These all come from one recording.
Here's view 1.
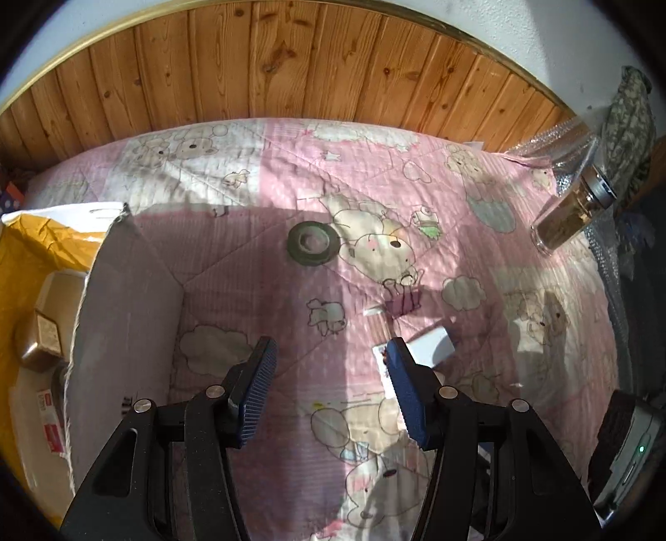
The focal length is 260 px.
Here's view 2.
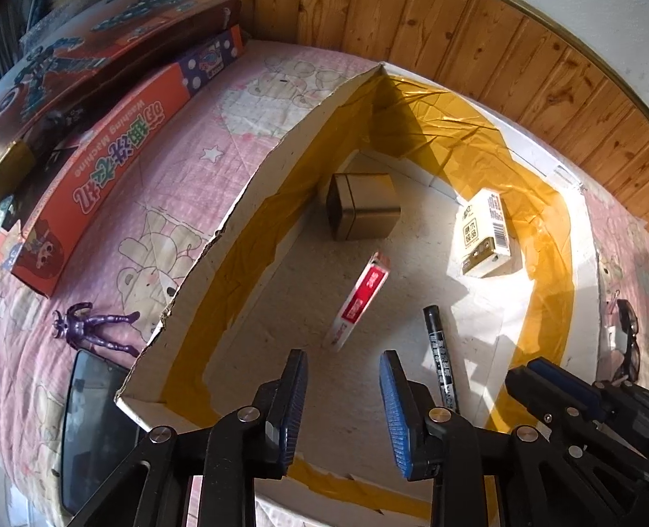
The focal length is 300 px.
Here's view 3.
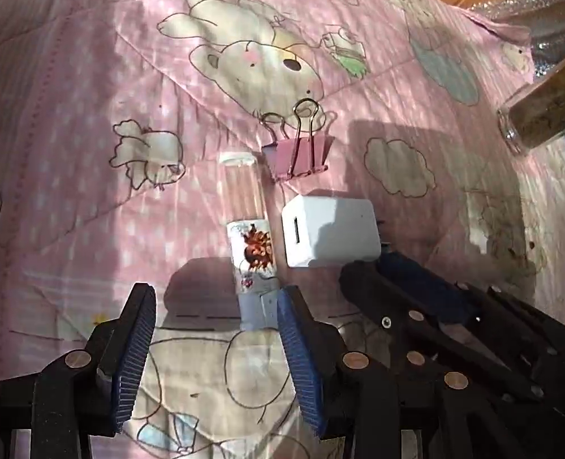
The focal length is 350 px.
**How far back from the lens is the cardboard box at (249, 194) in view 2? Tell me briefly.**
Close to 14.5 centimetres.

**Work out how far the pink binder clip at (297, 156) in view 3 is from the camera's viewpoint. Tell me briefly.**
Close to 17.5 centimetres.

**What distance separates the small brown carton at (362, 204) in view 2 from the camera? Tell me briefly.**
23.2 centimetres from the camera.

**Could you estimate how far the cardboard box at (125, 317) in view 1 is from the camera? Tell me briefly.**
That's 11.1 centimetres.

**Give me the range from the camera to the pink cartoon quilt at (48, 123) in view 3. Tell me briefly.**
12.8 centimetres from the camera.

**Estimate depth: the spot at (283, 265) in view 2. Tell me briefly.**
25.1 centimetres.

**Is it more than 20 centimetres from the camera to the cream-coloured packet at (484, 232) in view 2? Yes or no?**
Yes

